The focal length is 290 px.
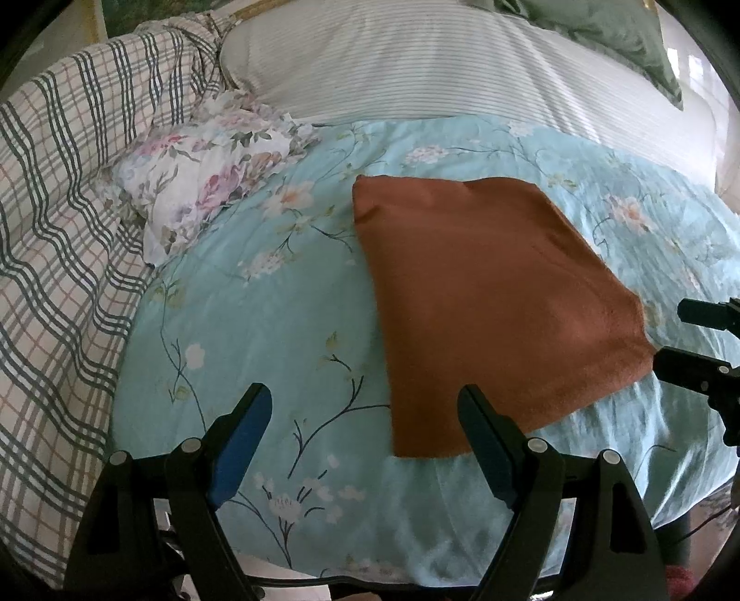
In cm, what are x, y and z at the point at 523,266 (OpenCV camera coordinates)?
(13.7, -3.9, 21.8)

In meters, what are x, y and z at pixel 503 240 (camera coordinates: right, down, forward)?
(0.132, -0.067, 0.243)

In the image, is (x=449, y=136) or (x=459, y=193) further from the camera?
(x=449, y=136)

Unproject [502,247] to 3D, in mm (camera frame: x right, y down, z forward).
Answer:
(127, -58, 236)

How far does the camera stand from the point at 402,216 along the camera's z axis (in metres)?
0.29

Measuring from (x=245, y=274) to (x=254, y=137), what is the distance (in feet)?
1.07

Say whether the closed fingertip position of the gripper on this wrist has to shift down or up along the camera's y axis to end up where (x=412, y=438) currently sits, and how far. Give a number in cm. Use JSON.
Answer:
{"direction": "down", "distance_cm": 4.4}

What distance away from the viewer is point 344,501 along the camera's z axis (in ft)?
0.52

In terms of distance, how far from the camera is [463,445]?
15.1 centimetres

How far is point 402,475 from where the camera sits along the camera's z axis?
0.17 m

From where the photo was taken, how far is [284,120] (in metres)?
0.53

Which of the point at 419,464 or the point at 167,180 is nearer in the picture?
the point at 419,464

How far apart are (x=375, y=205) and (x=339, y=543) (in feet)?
1.06

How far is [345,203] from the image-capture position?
0.38 meters

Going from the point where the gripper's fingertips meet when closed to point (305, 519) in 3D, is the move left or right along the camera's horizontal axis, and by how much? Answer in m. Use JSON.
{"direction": "left", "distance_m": 0.040}

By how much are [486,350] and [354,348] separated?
0.11 m

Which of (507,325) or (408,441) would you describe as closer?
(408,441)

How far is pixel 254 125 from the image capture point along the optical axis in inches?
18.18

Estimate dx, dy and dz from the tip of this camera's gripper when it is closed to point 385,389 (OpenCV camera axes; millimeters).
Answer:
(16, 23, 78)

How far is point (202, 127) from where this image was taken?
398mm

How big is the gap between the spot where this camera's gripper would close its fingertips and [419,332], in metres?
0.07

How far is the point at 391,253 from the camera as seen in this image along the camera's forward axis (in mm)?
242

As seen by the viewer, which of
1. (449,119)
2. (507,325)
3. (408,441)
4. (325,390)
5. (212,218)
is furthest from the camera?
(449,119)

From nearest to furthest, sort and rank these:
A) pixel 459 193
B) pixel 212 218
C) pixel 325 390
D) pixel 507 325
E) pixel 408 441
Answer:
pixel 408 441 < pixel 507 325 < pixel 325 390 < pixel 459 193 < pixel 212 218

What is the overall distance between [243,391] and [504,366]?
0.669 ft

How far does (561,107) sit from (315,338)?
67.3 centimetres

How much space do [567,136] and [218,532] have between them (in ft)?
2.44
